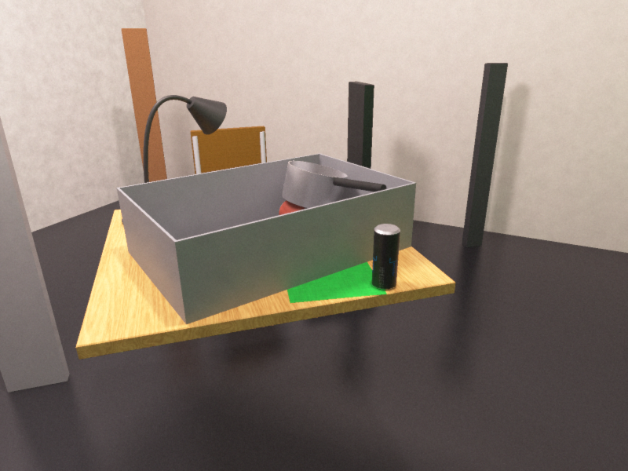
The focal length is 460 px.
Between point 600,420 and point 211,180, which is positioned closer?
point 211,180

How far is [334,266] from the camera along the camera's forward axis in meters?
1.043

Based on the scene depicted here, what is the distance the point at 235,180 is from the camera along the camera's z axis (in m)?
1.274

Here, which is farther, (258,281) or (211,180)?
(211,180)

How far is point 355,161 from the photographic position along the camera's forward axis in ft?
9.184

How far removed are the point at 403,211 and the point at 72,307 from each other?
206.4 cm

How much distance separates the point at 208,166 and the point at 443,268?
153.7cm

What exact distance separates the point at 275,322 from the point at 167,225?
46.5 centimetres

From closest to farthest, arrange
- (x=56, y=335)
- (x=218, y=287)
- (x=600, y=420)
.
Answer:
(x=218, y=287), (x=600, y=420), (x=56, y=335)

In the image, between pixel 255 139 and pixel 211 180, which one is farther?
pixel 255 139

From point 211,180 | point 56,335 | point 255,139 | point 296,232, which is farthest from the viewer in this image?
point 255,139

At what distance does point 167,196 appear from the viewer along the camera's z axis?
1176mm

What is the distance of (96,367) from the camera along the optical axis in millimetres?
2000

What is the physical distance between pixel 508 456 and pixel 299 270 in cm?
111.7

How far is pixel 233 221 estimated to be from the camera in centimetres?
131.2

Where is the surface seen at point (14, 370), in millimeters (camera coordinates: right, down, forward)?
(-1194, 540, 1833)

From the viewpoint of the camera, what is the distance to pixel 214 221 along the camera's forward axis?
1277mm

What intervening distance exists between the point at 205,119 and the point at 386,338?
4.396ft

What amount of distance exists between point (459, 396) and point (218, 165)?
1740 mm

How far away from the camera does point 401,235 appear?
114.7 cm

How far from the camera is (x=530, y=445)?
62.84 inches

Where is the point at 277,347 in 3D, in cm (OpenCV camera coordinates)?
(-16.8, 51.6, 212.1)

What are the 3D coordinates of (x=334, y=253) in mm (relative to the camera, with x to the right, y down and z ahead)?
(45, 41, 1031)
